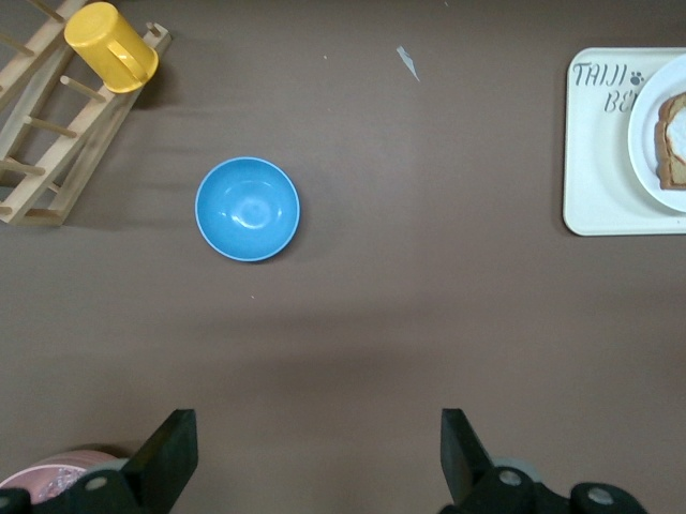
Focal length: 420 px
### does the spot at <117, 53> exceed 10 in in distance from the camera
Yes.

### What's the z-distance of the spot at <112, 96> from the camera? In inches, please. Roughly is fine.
I'd say 20 in.

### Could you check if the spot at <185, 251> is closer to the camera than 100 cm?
Yes.

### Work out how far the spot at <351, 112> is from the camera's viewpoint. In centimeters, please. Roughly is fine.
Somewhere near 58 cm.

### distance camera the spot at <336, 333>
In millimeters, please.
Roughly 609 mm.

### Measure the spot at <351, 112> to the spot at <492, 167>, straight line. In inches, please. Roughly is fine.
It's about 9 in.

